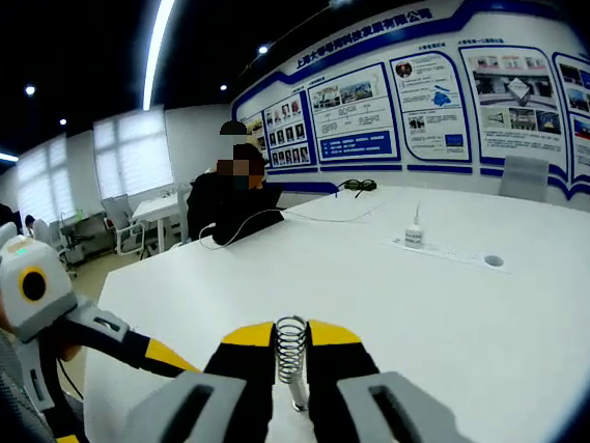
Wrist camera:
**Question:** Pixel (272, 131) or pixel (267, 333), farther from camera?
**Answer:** Of the pair pixel (272, 131) and pixel (267, 333), the one farther out is pixel (272, 131).

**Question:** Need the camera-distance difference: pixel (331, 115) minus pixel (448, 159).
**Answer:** Taking pixel (448, 159) as the reference, pixel (331, 115) is farther away by 0.89 m.

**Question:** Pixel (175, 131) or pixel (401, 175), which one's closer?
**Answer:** Pixel (401, 175) and pixel (175, 131) differ in depth, and the closer of them is pixel (401, 175).

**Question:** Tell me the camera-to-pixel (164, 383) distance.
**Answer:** Measured from the camera, pixel (164, 383) is 0.16 m away.

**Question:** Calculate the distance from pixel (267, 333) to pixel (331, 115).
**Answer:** distance from pixel (267, 333) to pixel (331, 115) is roughly 2.79 m

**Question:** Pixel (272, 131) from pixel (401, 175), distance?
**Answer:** Pixel (272, 131) and pixel (401, 175) are 2.33 m apart.

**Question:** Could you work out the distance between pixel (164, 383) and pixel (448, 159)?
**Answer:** As the crow flies, pixel (164, 383) to pixel (448, 159) is 2.24 m.

